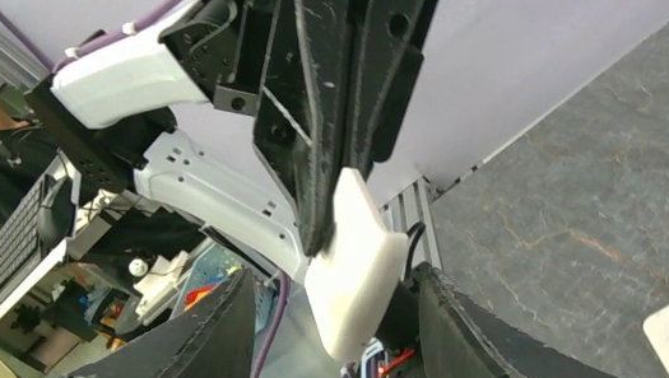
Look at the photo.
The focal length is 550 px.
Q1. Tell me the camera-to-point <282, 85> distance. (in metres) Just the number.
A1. 0.212

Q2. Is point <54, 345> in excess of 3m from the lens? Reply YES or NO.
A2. YES

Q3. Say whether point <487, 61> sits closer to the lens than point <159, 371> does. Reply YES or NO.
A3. NO

